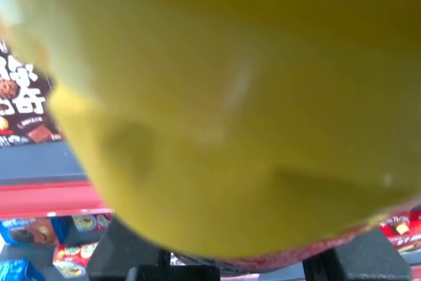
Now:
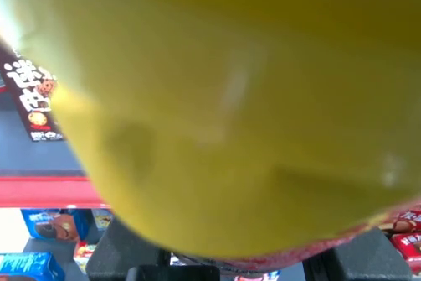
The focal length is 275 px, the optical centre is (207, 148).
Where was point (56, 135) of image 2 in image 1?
[21, 139]
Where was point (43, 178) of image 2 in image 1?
[8, 187]
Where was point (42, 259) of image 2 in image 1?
[18, 267]
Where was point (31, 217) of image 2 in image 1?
[4, 223]
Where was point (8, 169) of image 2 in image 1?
out of view
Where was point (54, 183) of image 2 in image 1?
[21, 191]
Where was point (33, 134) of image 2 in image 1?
out of view
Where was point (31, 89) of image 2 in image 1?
out of view
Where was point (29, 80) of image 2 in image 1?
out of view
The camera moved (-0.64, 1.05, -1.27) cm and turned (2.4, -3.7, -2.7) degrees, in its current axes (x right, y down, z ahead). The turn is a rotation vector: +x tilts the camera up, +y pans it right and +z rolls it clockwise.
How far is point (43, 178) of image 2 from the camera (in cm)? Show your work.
Same point in image 1: (8, 187)
Lens distortion: small
Corrected for the turn = (8, 187) rotated by (-2.4, 3.7, 2.7) degrees = (31, 188)
Disparity in x = 31 - 43 = -12 px
Pixels from centre = 31 - 207 = -176 px
Depth = (focal length * move right - pixels from centre * move ahead) / disparity = (275 * (-0.64) - (-176) * (-1.27)) / (-12) = (-176 - 223.52) / (-12) = -399.52 / (-12) = 33.3 cm
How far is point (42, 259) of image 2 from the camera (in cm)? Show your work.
Same point in image 1: (18, 267)
Lens distortion: small
Corrected for the turn = (18, 267) rotated by (-2.4, 3.7, 2.7) degrees = (35, 267)
Disparity in y = 267 - 259 = 8 px, too small to triangulate
Depth ~ 53.2 cm
